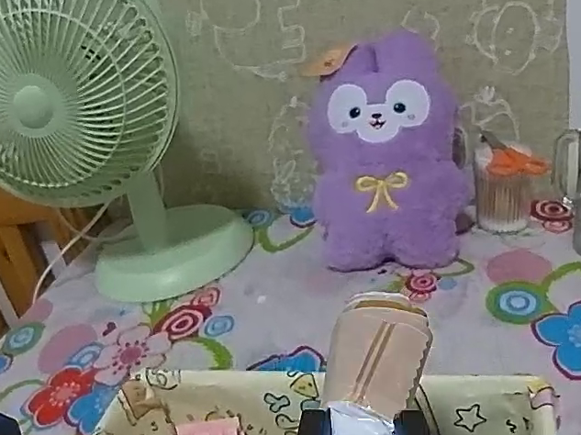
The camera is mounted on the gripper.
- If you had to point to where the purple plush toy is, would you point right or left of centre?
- right
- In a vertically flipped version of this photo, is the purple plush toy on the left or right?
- right
